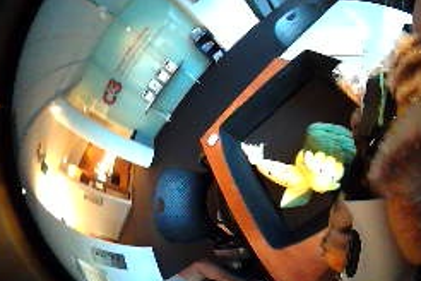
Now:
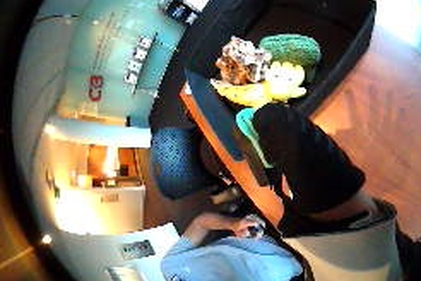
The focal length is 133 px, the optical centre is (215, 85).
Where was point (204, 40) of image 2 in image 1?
[245, 103]
